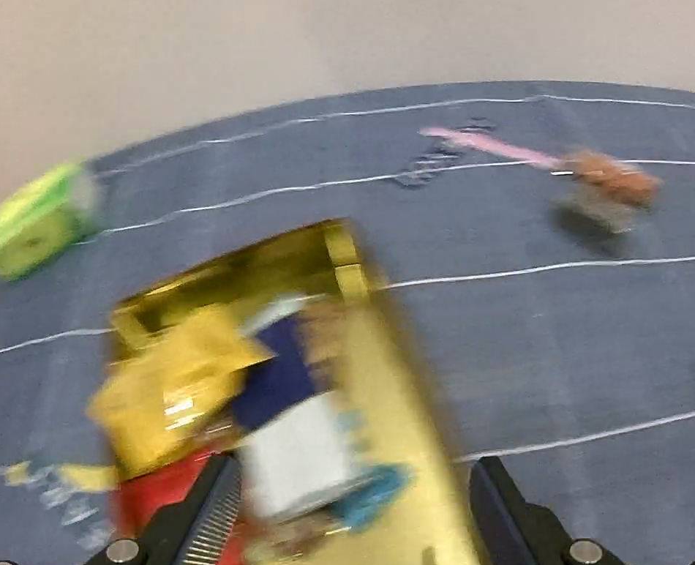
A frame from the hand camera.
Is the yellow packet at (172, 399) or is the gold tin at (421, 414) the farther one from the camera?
gold tin
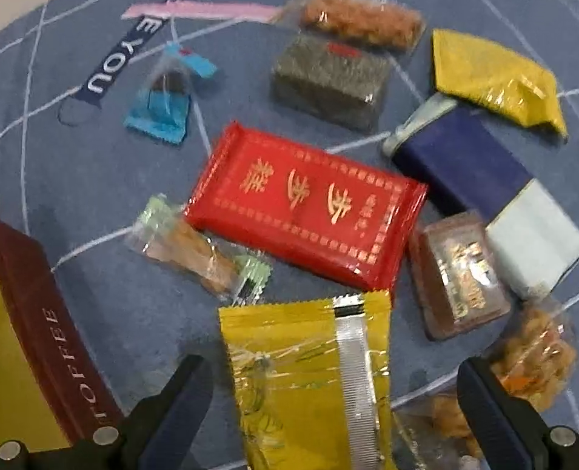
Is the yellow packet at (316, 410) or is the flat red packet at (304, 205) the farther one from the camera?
flat red packet
